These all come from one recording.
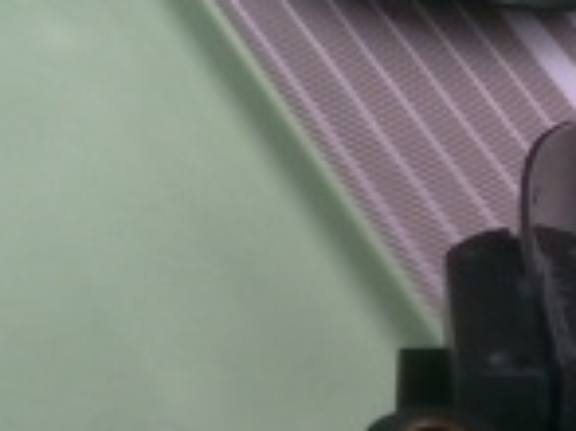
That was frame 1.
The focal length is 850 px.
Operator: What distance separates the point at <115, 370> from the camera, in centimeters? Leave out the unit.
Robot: 18.3
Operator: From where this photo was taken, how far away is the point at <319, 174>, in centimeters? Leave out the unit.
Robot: 20.1
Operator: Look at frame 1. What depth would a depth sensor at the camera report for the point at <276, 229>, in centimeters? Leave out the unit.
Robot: 20.4
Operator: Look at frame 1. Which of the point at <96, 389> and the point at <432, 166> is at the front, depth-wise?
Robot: point at <96, 389>
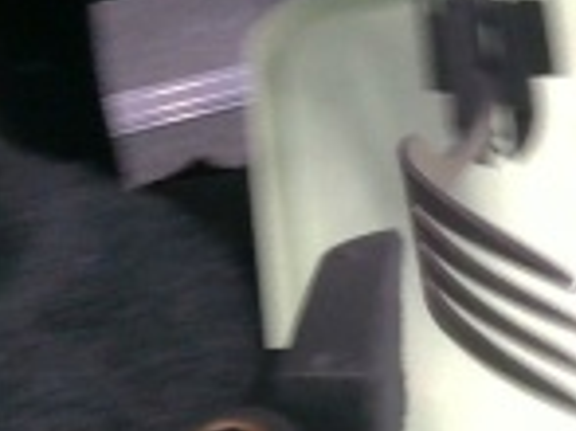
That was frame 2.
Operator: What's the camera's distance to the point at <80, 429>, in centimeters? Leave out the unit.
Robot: 21.9
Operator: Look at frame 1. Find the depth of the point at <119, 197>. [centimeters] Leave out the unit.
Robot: 20.0
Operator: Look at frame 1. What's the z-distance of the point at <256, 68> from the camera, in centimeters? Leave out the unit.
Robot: 21.1
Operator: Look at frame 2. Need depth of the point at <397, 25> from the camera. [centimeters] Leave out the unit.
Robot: 32.6
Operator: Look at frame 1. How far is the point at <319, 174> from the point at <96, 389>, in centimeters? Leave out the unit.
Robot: 6.8
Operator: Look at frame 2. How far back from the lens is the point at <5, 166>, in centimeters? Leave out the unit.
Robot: 33.5
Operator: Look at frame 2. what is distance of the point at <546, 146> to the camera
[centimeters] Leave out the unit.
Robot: 26.6
